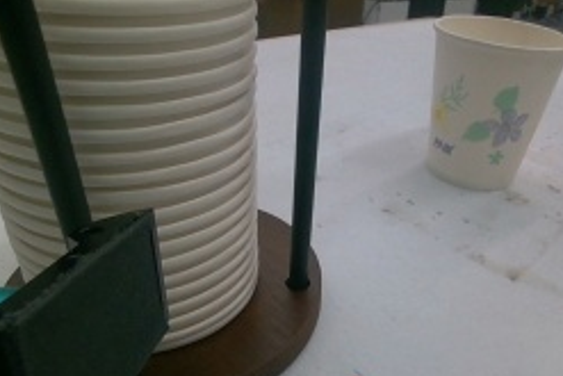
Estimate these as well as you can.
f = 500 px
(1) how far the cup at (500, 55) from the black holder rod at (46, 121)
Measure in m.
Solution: roughly 0.197 meters
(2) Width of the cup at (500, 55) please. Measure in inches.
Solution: roughly 2.2 inches
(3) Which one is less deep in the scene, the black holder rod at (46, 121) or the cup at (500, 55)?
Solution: the black holder rod
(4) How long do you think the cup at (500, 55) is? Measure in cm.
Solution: roughly 9.8 centimeters
